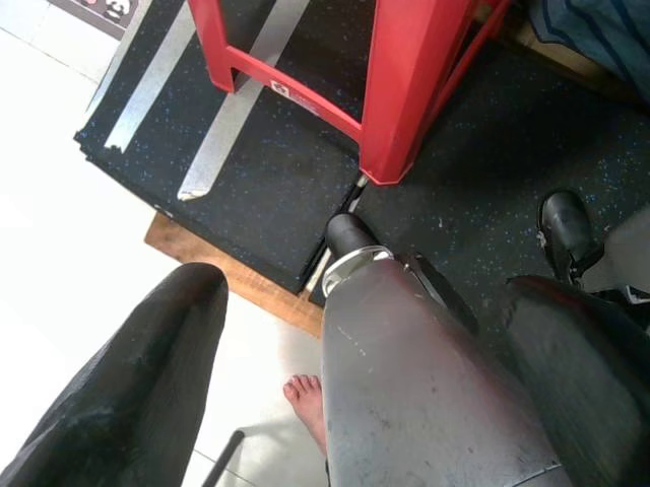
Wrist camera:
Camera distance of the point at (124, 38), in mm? 680 mm
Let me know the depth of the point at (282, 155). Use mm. 641 mm
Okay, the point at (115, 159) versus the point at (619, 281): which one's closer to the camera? the point at (619, 281)
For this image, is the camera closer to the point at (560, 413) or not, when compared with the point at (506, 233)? yes
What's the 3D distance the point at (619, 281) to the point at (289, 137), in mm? 484 mm
